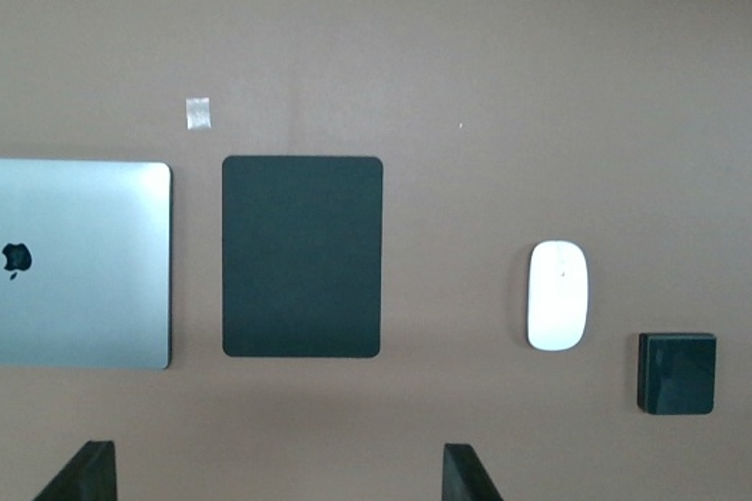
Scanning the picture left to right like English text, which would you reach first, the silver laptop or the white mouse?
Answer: The silver laptop.
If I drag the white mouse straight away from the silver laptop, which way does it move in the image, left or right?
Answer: Right.
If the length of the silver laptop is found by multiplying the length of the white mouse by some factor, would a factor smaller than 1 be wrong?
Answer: Yes.
